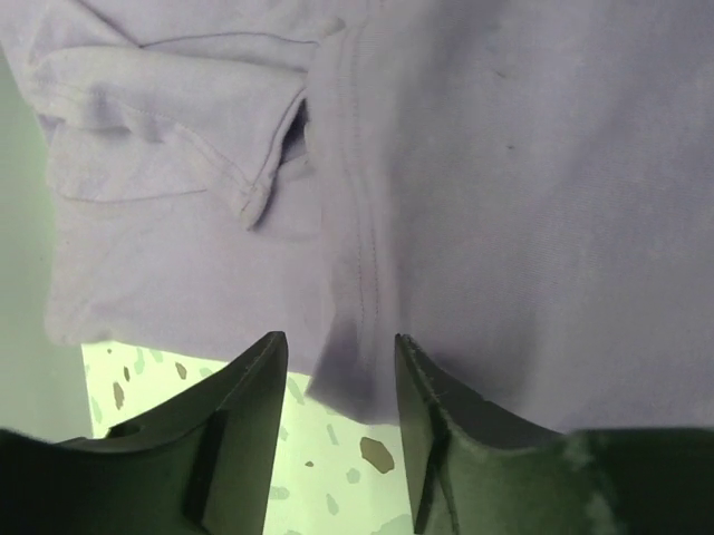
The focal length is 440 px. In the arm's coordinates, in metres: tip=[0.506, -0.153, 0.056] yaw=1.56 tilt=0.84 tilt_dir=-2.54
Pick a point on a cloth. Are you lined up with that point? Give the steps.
Cloth: pixel (514, 156)
Where the gripper would land if lowered vertically: (377, 324)
Offset right in the image ≈ 0.046 m
Offset up in the image ≈ 0.063 m
Image right, in the arm's axes = (cos(yaw), sin(yaw)) = (cos(1.56), sin(1.56)) = (0.011, 1.000)
Image up, in the arm's axes = (-sin(yaw), cos(yaw)) = (-1.000, 0.011)
Move = offset right × image right + offset up × image up = 0.046 × (0.011, 1.000) + 0.063 × (-1.000, 0.011) = (-0.062, 0.047) m
Target = tip + move = (0.506, -0.153) + (-0.062, 0.047) = (0.444, -0.106) m
Distance to move = √((-0.062)² + 0.047²) = 0.078 m
Lined up (within 0.02 m)? 0.078 ≥ 0.02, so no
